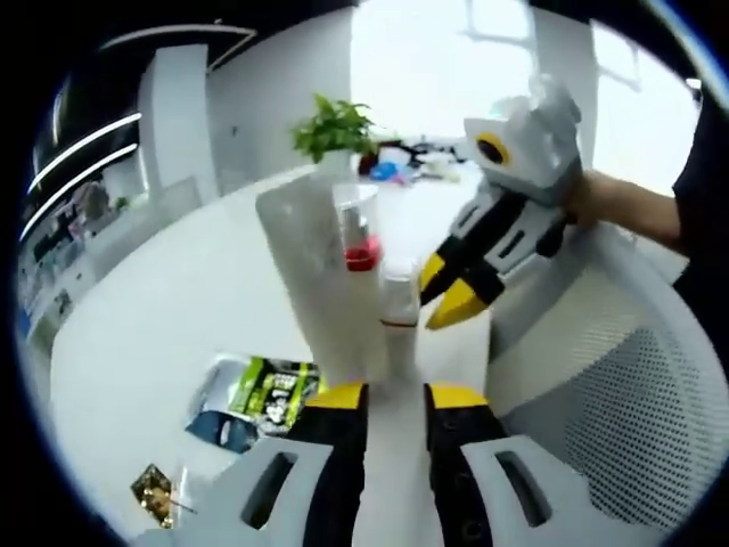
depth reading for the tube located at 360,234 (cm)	15.1
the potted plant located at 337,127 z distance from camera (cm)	77.0
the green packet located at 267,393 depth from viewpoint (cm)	19.6
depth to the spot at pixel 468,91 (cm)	155.7
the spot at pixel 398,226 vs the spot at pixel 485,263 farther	spot at pixel 398,226
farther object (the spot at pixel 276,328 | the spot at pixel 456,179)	spot at pixel 456,179
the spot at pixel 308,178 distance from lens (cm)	9.5
